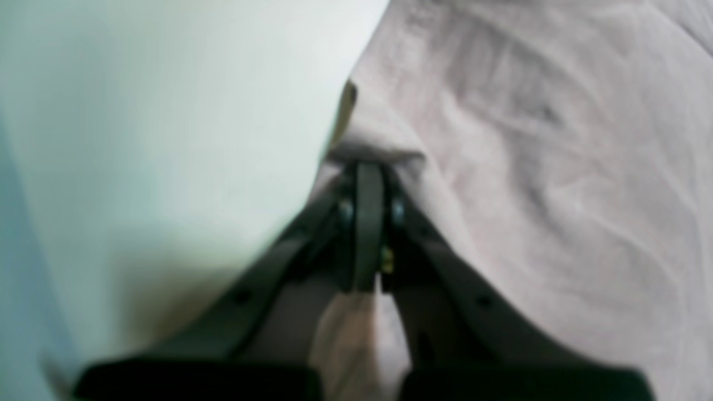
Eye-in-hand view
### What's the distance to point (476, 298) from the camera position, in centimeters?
about 6.4 centimeters

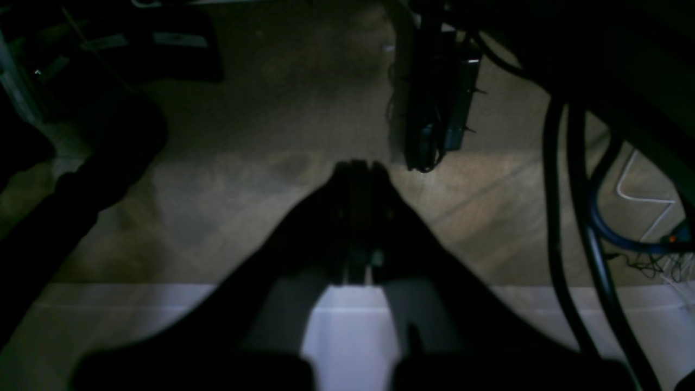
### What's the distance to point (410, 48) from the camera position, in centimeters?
about 53.8 centimeters

